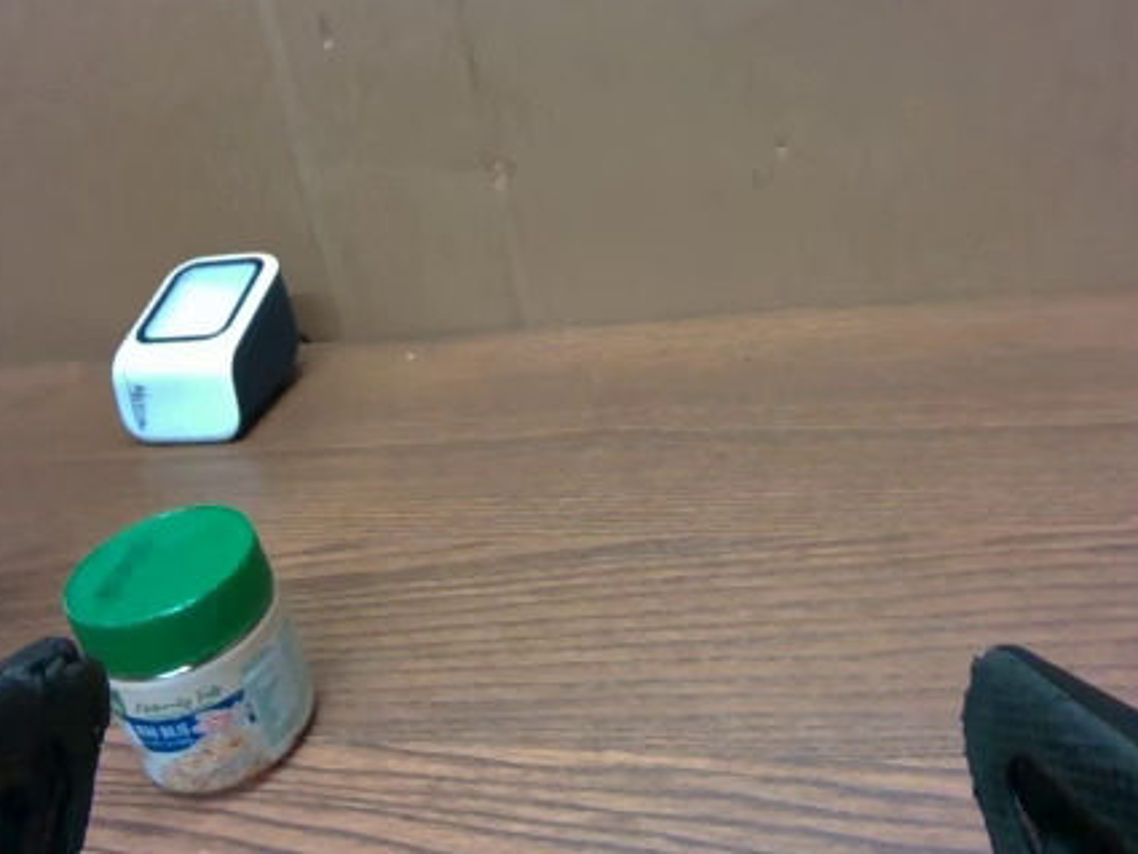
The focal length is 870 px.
<question>For horizontal centring in the photo, must the scanner travel left or right?</question>
<answer>Right.</answer>
<question>Given the jar, is the scanner down or up from it in the picture?</question>
<answer>Up.</answer>
<question>Does moving the jar to where the scanner is mean moving it farther from the camera or closer to the camera?</question>
<answer>Farther.</answer>
<question>Is the scanner too wide to fit between gripper fingers that open to 7 in? True or false?</question>
<answer>False.</answer>
